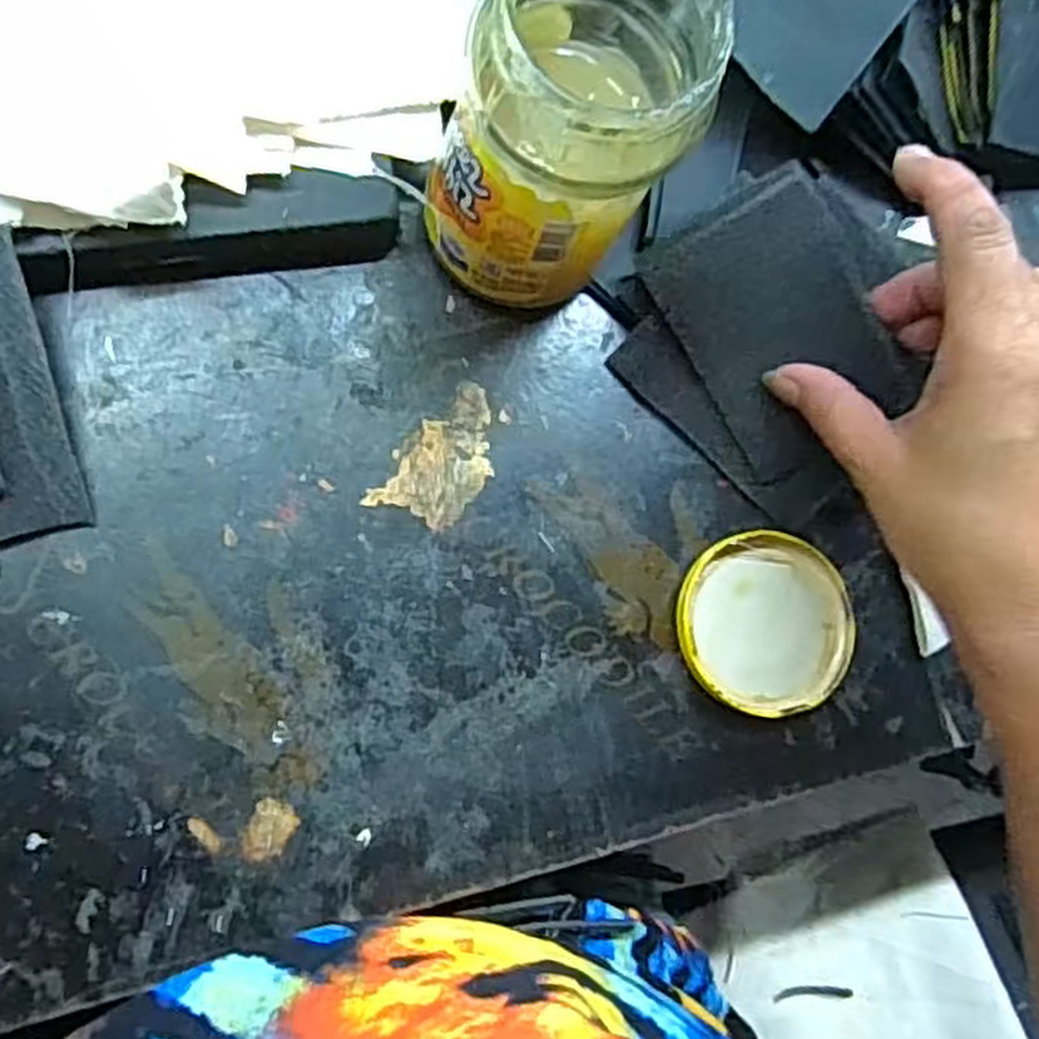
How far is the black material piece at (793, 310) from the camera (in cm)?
35.7
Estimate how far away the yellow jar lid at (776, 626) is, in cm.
36.7
